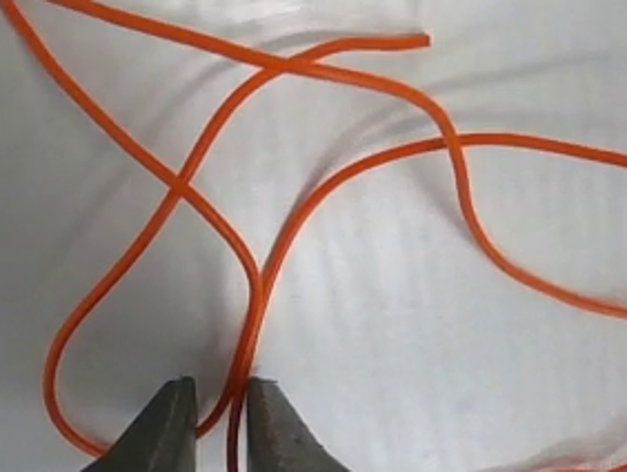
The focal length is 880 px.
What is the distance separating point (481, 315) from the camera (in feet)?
0.512

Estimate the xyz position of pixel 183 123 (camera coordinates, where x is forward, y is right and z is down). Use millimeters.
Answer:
(130, -20, -16)

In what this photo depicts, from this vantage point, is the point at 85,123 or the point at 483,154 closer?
the point at 85,123

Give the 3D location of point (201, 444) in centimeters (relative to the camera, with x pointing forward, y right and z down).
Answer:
(14.9, -2.0, 3.6)

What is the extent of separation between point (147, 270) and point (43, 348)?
2.1cm

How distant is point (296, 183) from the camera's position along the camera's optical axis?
138 millimetres

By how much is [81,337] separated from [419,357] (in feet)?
0.193

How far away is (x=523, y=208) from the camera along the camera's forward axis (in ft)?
0.497

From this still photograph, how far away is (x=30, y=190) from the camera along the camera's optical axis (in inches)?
4.95

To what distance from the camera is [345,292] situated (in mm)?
147

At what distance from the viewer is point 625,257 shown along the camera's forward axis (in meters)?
0.161

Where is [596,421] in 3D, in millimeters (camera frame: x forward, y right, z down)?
(171, 53, 36)

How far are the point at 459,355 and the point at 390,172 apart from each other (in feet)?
0.122

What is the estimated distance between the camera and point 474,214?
0.149 metres

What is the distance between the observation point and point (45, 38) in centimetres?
12.0

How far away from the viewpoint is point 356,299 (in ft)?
0.485

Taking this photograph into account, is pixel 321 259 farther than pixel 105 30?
Yes

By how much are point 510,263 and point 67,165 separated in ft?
0.251

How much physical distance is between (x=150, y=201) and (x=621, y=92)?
0.259 feet

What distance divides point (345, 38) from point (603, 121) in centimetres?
4.7
